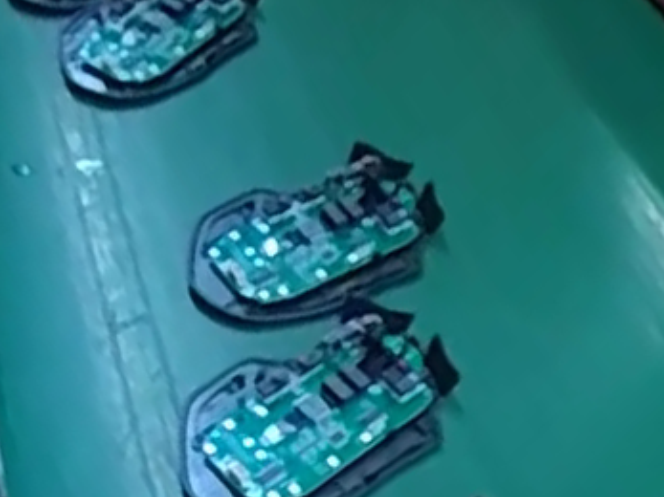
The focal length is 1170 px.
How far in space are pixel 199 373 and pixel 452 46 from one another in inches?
10.57

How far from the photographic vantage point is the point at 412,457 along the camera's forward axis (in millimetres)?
444

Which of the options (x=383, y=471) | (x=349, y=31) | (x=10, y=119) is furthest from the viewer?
(x=349, y=31)

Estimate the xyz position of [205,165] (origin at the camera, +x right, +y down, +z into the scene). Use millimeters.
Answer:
(-59, -38, 550)

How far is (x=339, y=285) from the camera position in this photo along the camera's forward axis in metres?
0.495

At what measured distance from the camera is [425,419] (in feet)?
1.491

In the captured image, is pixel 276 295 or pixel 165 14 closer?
pixel 276 295

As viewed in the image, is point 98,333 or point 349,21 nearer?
point 98,333

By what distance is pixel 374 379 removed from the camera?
45.5 cm

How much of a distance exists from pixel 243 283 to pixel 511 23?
0.277m

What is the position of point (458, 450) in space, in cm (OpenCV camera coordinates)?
(4.9, 7.9, 45.4)

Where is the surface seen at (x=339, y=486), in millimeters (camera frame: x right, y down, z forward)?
(3, 88, 427)

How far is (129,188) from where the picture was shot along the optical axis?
0.537 m

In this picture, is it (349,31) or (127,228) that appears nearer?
(127,228)

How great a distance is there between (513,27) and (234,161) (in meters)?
0.212

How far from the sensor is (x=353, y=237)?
20.16 inches

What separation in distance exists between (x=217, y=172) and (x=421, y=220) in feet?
0.319

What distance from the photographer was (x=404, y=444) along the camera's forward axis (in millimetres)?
445

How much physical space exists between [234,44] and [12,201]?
0.147 metres

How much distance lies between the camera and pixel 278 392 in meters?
0.448

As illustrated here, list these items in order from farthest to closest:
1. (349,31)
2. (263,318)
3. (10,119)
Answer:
(349,31) > (10,119) > (263,318)

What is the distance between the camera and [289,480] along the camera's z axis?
1.384 ft

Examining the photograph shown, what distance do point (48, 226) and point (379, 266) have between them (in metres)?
0.146
